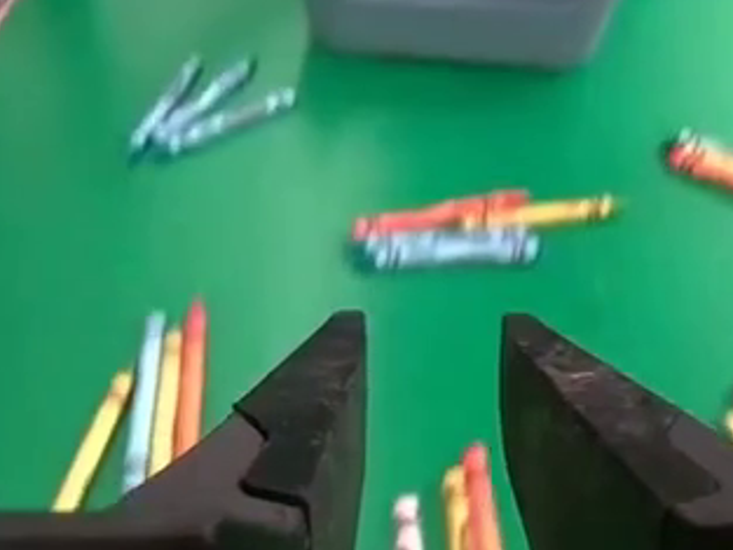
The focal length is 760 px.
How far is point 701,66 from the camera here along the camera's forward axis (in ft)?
1.56

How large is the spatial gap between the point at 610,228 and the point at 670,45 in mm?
183

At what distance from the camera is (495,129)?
1.404 feet

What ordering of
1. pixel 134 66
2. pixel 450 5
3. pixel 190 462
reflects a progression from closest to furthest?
pixel 190 462 < pixel 450 5 < pixel 134 66

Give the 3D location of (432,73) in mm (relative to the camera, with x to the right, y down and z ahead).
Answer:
(40, -124, 461)

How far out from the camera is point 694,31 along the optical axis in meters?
0.50

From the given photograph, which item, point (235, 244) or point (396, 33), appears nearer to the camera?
point (235, 244)

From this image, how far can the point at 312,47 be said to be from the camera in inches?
18.62

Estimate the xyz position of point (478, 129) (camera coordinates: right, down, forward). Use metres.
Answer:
(0.064, -0.083, 0.427)

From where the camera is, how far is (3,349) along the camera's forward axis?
32.5cm

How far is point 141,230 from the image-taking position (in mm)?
370

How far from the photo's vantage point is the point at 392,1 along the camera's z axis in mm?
425

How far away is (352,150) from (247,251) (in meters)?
0.09

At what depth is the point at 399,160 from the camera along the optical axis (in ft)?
1.34

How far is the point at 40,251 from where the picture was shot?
35.9 centimetres

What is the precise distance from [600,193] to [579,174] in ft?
0.05

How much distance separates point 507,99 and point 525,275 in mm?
135

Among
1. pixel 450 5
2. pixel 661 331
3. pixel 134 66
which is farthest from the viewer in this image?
pixel 134 66

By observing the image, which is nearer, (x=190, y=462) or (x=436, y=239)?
(x=190, y=462)

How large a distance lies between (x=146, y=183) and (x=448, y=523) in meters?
0.23

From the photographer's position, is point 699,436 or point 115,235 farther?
point 115,235

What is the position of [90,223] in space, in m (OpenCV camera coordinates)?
(-0.135, -0.026, 0.372)

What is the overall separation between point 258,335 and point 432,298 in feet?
0.26
